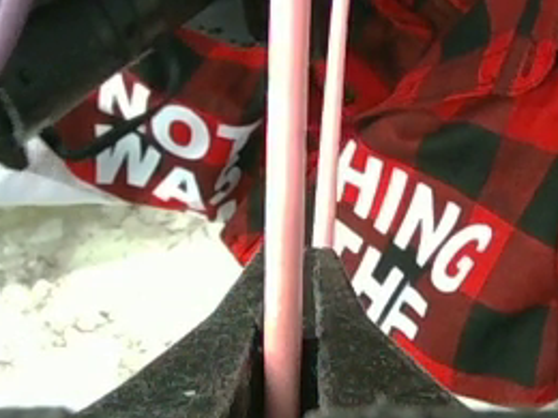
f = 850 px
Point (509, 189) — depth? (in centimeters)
37.2 cm from the camera.
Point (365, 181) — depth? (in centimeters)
43.2 cm from the camera.
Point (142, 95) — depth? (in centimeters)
46.4 cm from the camera.
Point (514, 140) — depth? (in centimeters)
37.3 cm from the camera.
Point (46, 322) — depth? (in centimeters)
75.9 cm from the camera.
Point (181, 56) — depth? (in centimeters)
46.6 cm from the camera.
